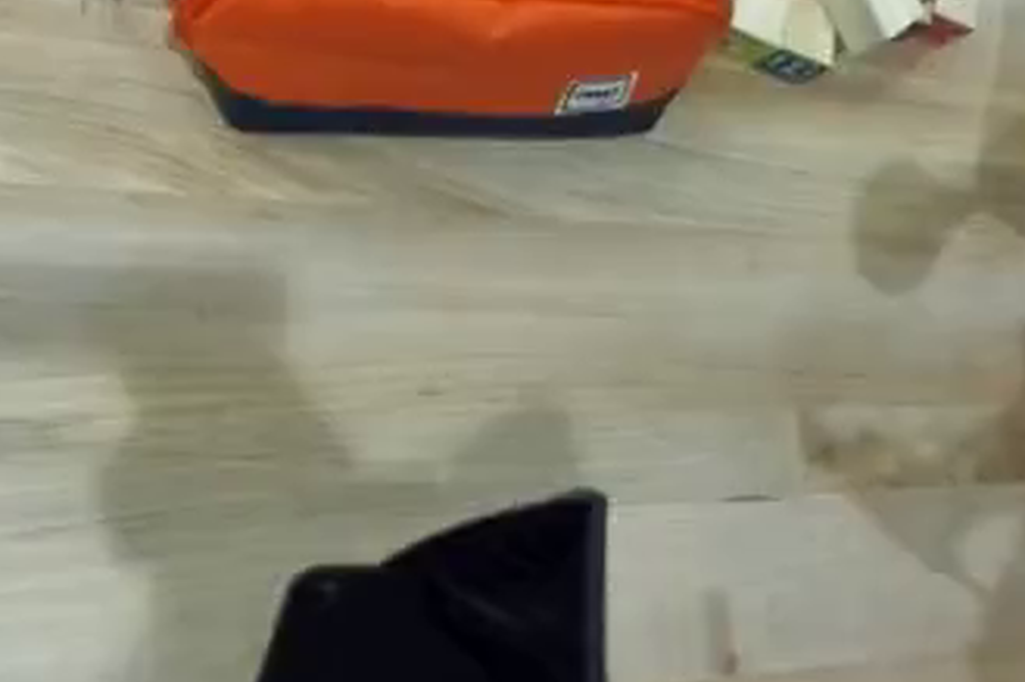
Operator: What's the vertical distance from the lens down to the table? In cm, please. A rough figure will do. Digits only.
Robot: 50
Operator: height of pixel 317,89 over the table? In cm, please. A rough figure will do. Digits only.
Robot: 4
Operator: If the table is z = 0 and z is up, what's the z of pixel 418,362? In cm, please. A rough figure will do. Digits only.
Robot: 0
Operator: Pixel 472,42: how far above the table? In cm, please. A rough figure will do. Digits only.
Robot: 8
